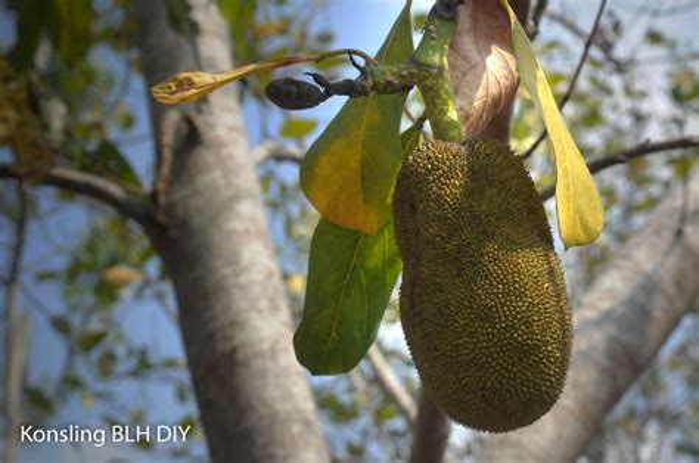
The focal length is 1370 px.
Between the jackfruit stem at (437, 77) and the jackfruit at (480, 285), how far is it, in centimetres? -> A straight line from the jackfruit at (480, 285) to the jackfruit stem at (437, 77) would be 14.1 cm long.
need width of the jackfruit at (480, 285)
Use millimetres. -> The breadth of the jackfruit at (480, 285) is about 98 mm.
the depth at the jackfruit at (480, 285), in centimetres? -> In this image, the depth of the jackfruit at (480, 285) is roughly 82.0 cm.
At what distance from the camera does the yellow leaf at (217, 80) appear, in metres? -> Measured from the camera, the yellow leaf at (217, 80) is 0.870 m away.
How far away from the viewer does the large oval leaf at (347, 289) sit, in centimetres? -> The estimated depth of the large oval leaf at (347, 289) from the camera is 97.4 cm.
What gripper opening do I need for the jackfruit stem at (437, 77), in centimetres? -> The true width of the jackfruit stem at (437, 77) is 2.1 cm.
